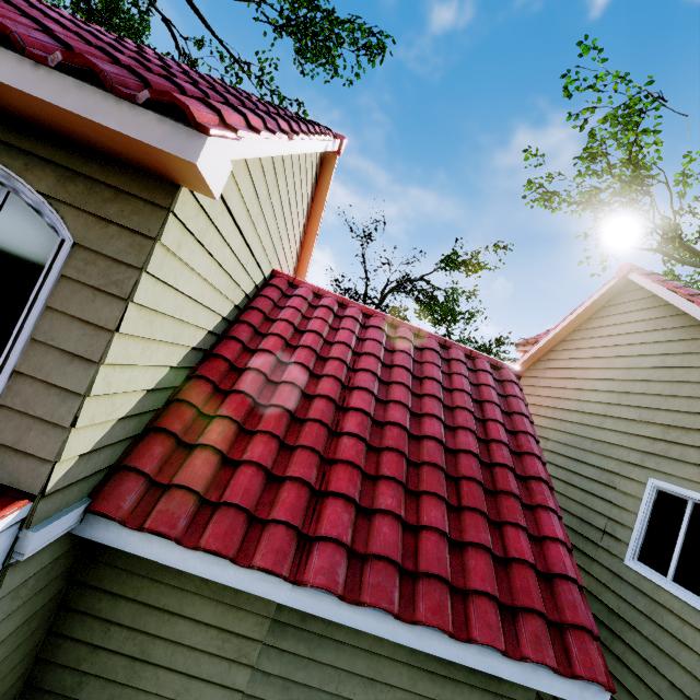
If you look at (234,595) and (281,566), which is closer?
(281,566)

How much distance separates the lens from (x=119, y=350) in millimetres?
2709

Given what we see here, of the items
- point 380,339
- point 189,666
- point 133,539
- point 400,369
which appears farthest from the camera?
point 380,339

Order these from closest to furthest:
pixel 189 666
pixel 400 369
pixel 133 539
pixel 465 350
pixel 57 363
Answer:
pixel 57 363
pixel 133 539
pixel 189 666
pixel 400 369
pixel 465 350

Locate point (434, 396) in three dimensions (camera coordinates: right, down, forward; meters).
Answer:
(1.34, 0.74, 5.54)

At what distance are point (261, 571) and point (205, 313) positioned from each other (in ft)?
9.38

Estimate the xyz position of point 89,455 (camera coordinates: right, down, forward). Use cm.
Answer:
(-214, 87, 288)

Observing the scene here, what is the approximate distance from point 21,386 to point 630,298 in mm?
9676

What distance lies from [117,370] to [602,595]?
24.8ft

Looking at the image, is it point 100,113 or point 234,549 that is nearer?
point 100,113

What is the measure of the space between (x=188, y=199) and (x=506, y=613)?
4946mm

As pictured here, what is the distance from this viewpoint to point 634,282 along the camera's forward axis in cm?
742

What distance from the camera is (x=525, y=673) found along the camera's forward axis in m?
3.34

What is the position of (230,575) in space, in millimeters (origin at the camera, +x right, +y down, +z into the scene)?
(-1071, 2019, 3129)

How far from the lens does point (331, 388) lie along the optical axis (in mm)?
4898

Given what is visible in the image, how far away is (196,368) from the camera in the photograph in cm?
449

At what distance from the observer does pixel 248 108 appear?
3271 millimetres

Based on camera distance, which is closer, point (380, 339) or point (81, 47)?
point (81, 47)

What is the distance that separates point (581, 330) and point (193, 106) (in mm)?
9132

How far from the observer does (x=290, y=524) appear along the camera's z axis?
3.42 meters

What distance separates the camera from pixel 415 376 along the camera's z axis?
232 inches

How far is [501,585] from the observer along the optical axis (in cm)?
376

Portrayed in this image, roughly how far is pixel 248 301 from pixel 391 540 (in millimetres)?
4151
